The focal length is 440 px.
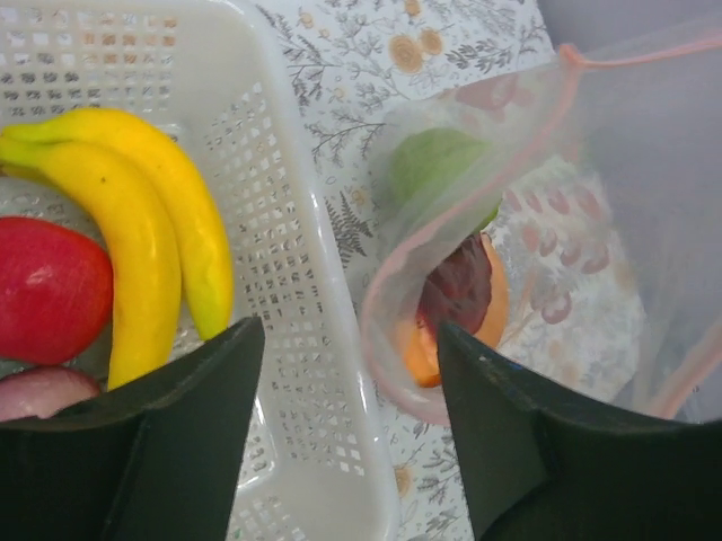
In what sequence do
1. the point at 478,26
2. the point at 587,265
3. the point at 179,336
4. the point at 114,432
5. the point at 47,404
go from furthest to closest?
the point at 587,265 → the point at 478,26 → the point at 179,336 → the point at 47,404 → the point at 114,432

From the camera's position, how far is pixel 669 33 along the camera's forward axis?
0.497m

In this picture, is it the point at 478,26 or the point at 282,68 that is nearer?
the point at 282,68

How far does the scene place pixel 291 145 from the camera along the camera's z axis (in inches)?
9.90

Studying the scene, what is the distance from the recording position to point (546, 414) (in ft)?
0.227

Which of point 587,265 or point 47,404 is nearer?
point 47,404

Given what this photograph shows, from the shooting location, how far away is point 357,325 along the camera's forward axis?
263 mm

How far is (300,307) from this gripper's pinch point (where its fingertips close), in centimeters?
12.2

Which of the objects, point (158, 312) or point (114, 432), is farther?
point (158, 312)

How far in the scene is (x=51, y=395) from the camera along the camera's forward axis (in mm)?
221

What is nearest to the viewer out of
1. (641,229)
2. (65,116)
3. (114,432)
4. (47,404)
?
(114,432)

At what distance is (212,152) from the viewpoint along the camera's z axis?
0.986 feet

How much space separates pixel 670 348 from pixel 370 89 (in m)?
0.553

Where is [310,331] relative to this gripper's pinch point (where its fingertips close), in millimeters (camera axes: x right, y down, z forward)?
(-24, 17, 117)

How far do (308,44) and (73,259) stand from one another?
0.274m

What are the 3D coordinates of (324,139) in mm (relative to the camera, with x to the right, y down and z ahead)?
(-24, -118, 384)

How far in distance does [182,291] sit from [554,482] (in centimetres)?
24.2

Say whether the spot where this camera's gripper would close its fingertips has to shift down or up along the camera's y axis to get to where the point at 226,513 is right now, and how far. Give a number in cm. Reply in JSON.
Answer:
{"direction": "down", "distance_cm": 4.2}

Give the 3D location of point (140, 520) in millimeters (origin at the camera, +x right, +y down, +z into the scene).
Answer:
(-34, 39, 69)

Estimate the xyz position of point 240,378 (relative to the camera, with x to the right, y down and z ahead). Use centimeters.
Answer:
(-3.1, 2.9, 12.4)

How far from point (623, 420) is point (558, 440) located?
0.043 feet

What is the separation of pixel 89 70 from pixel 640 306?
2.202 ft

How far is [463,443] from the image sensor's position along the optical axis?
11.3 centimetres

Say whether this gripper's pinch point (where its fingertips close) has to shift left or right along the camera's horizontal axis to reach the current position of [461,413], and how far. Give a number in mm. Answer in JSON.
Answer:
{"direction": "right", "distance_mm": 30}

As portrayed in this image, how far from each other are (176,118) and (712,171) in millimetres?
586

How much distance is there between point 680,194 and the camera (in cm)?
54.6

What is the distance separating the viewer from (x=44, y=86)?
0.253 m
